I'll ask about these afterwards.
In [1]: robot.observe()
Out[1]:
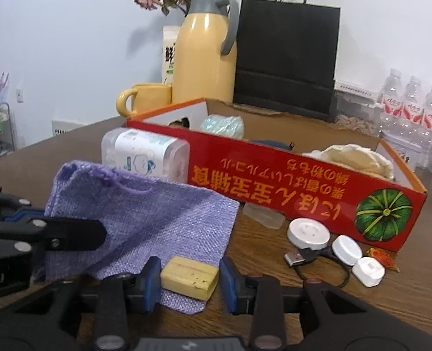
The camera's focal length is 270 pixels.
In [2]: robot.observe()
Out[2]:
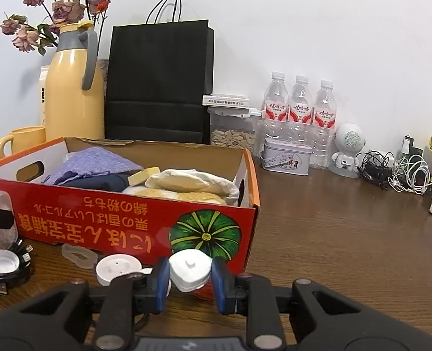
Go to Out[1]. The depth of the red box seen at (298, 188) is 24.4cm.
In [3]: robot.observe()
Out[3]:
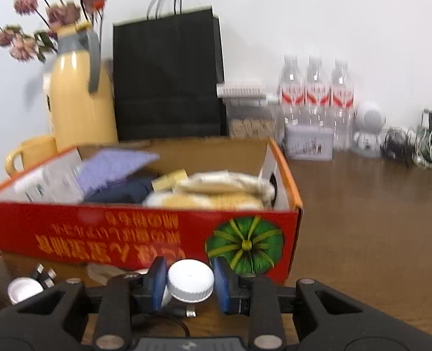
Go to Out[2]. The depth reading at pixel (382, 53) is 58.4cm.
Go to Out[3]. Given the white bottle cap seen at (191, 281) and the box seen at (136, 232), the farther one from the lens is the box.
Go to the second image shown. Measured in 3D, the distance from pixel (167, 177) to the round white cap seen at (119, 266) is 9.6cm.
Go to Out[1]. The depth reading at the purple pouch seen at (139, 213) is 16.3cm.
